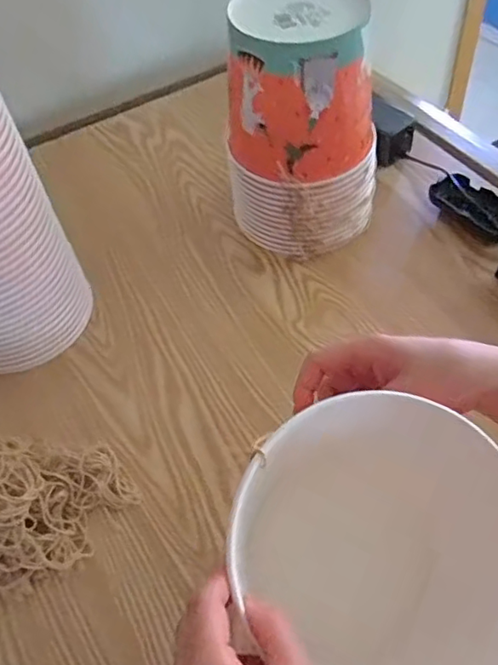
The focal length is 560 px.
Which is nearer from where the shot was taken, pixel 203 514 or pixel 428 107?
pixel 203 514

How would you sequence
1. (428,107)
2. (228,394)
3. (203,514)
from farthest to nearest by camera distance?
(428,107), (228,394), (203,514)

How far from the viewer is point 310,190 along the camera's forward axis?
575mm

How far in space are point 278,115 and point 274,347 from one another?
218 millimetres

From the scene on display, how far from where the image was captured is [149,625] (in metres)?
0.419

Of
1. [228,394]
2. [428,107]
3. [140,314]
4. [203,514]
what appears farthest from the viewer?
[428,107]

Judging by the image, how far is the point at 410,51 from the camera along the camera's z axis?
4.779 feet

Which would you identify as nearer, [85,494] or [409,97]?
[85,494]

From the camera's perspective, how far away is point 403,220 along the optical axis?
678mm

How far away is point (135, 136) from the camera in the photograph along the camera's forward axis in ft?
2.689

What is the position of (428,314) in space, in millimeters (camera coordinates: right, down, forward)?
(194, -16, 600)

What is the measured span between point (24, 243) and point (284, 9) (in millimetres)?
318

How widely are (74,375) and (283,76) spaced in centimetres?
34.5

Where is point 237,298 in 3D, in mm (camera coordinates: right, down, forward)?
(-11, -33, 618)

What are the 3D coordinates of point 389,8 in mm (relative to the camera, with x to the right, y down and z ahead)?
(352, -788, 1450)

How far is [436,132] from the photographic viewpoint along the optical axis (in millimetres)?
779

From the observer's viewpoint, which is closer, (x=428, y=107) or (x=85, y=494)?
(x=85, y=494)

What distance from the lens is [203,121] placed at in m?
0.810

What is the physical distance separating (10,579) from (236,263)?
0.385 meters

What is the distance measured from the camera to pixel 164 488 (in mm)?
490

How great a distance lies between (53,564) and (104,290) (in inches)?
11.85

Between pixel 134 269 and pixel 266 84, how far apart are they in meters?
0.248

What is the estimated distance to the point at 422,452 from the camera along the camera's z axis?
33.5 cm
